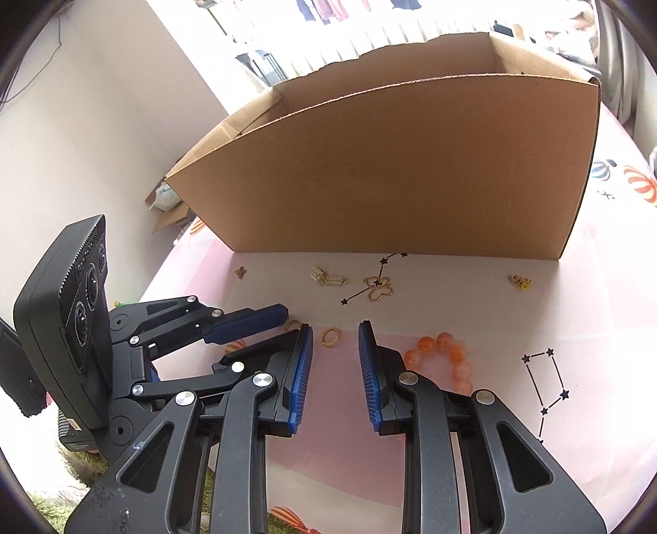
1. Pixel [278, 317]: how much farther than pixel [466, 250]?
2.9 cm
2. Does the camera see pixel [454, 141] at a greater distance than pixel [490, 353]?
no
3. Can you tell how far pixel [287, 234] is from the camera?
19.4 cm
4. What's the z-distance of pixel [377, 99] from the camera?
8.0 cm
